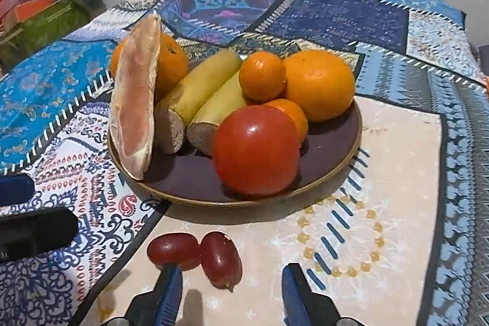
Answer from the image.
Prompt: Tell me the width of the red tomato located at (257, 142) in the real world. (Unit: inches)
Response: 1.7 inches

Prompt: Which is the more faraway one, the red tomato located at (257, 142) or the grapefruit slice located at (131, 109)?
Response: The grapefruit slice

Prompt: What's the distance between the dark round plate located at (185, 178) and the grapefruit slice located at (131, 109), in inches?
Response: 2.2 inches

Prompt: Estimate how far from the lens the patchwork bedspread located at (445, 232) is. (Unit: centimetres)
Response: 14.5 centimetres

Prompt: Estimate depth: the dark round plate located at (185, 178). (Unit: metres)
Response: 0.180 metres

